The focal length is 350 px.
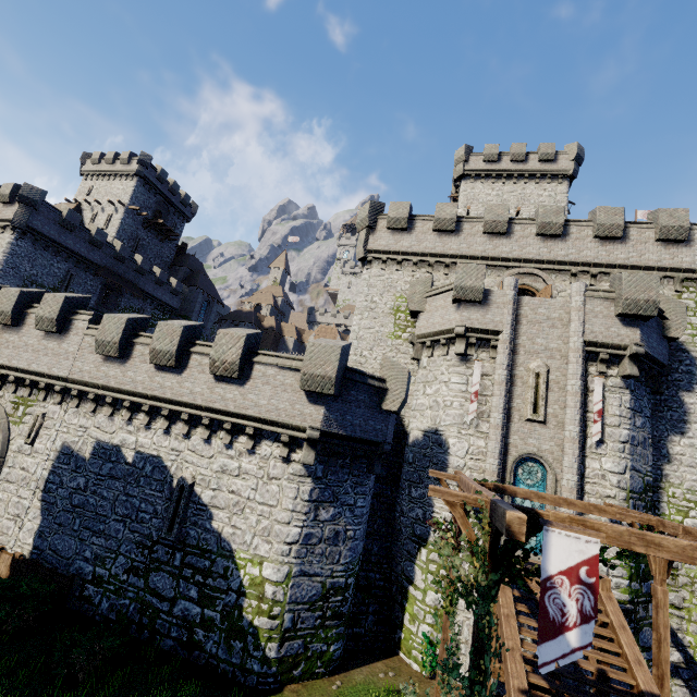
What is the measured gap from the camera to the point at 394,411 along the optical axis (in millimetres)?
14125

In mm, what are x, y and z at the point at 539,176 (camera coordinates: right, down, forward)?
(18407, -16519, 33562)

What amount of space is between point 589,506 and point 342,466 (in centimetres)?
838

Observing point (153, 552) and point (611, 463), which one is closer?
point (153, 552)

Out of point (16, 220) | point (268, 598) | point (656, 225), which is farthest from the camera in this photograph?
point (16, 220)

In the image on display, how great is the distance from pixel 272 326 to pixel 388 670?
5583cm

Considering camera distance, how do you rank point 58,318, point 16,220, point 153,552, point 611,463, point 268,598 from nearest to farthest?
point 268,598 < point 153,552 < point 611,463 < point 58,318 < point 16,220

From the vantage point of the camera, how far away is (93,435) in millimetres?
15383

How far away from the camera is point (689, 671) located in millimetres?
13750

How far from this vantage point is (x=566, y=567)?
221 inches

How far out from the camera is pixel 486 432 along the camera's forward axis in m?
15.7

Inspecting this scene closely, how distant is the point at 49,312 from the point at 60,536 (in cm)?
1001

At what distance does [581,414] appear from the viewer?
14.6 metres

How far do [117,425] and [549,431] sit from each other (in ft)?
61.8

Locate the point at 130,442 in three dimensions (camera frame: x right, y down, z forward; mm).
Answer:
(-9315, 4019, 14867)

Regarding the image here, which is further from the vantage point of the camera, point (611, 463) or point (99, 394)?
point (99, 394)

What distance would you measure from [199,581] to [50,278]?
34003 millimetres

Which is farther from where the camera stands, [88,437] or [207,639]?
[88,437]

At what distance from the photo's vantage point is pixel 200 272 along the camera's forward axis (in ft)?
179

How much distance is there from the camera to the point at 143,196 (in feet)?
156

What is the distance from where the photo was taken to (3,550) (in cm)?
1456

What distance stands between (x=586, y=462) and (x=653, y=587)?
485cm

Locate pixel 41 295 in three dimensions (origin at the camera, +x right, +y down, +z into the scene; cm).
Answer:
(-1615, -278, 1836)
